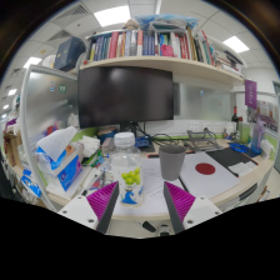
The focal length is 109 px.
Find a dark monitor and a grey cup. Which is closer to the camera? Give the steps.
Dark monitor: pixel (124, 96), depth ≈ 51.9 cm
Grey cup: pixel (171, 160), depth ≈ 28.9 cm
Compare the depths: 28.9 < 51.9
Answer: grey cup
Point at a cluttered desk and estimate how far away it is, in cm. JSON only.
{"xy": [213, 175], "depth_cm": 30.1}
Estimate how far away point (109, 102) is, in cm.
50.6
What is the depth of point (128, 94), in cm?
52.1
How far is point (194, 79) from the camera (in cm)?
59.8
